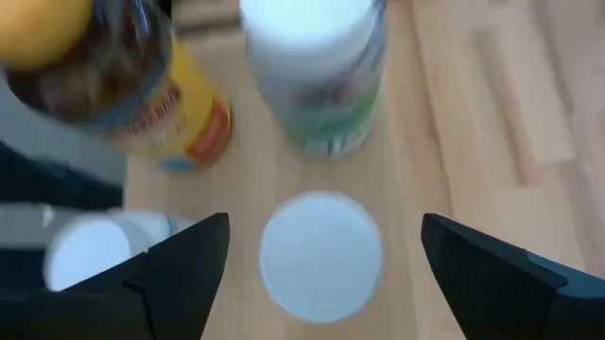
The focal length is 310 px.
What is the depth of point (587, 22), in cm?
35.7
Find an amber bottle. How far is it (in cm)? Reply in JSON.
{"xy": [112, 85], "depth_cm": 12.7}
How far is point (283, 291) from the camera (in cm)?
9.7
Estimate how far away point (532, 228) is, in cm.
31.4
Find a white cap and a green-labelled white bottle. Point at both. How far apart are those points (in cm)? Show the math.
White cap: at (321, 255), depth: about 10.0 cm
Green-labelled white bottle: at (317, 76), depth: about 11.6 cm
Difference across the image: about 6.3 cm
Depth difference = 11.6 - 10.0 = 1.6 cm
Total distance = sqrt(difference across the image^2 + depth difference^2) = sqrt(6.3^2 + 1.6^2) = 6.5 cm
